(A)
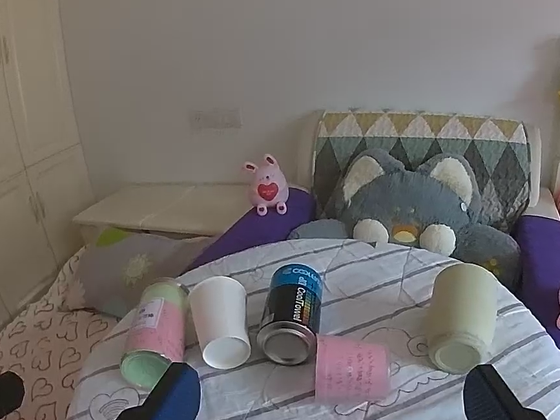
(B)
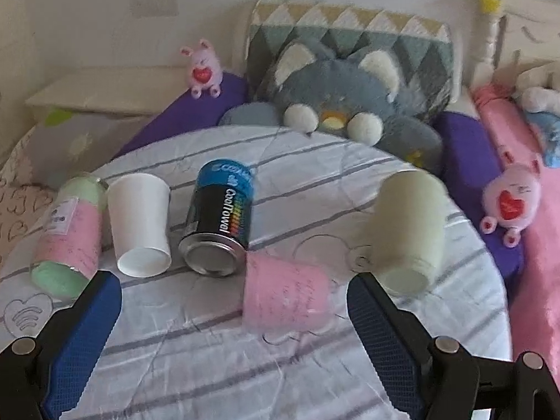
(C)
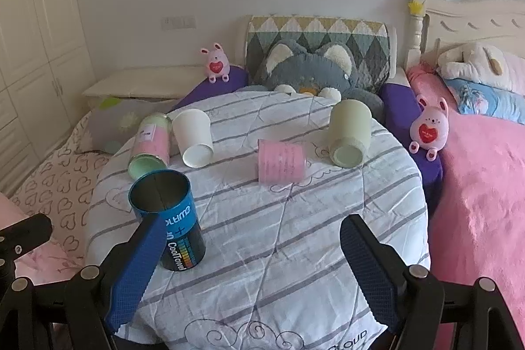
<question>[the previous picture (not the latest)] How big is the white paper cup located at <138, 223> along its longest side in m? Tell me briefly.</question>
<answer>I make the white paper cup located at <138, 223> about 0.104 metres.</answer>
